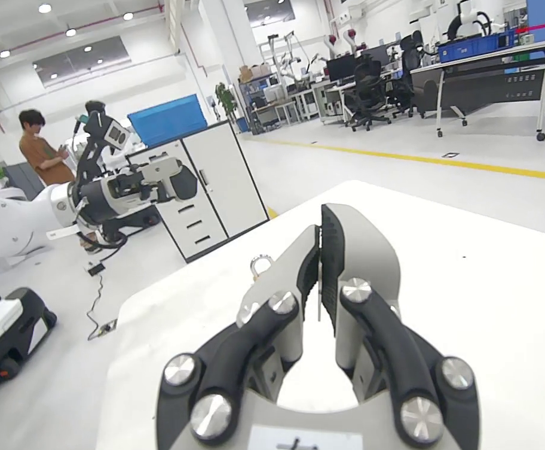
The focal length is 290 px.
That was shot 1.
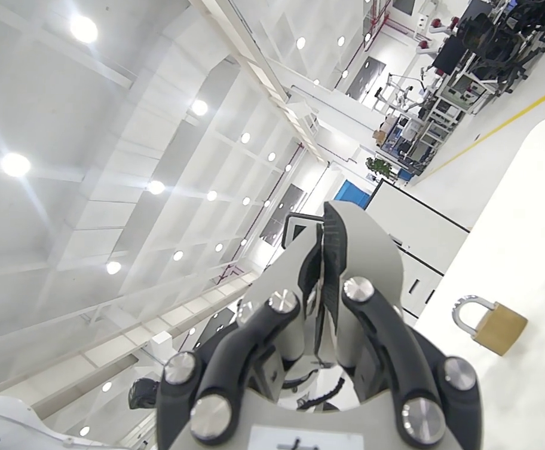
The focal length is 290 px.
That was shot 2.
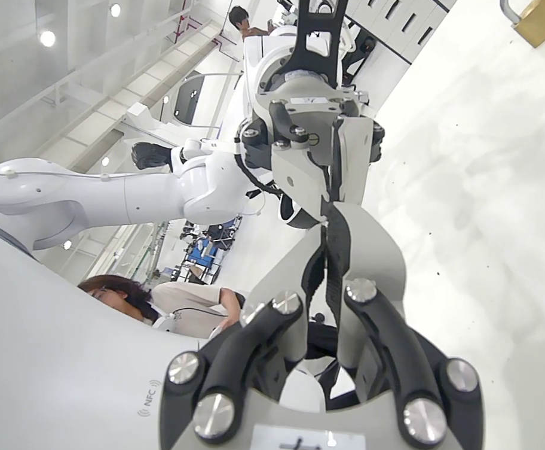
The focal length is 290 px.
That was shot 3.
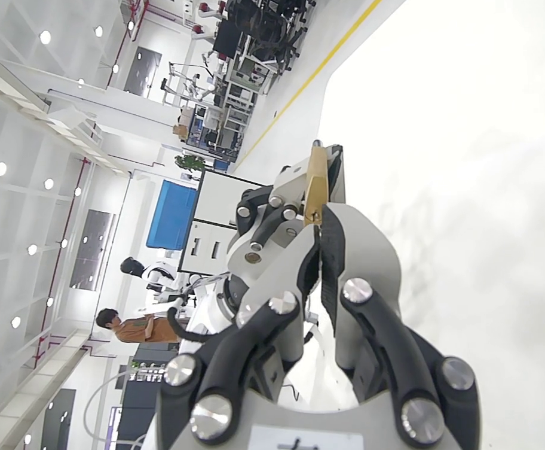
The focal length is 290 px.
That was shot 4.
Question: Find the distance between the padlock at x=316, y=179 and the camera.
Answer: 6 inches

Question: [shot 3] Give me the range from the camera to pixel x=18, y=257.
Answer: 15 inches

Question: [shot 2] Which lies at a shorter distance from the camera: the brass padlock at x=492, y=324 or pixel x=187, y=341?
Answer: the brass padlock at x=492, y=324

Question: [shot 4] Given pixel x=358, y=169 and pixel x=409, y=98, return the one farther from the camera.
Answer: pixel x=358, y=169

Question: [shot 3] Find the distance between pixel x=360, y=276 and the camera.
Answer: 4 inches

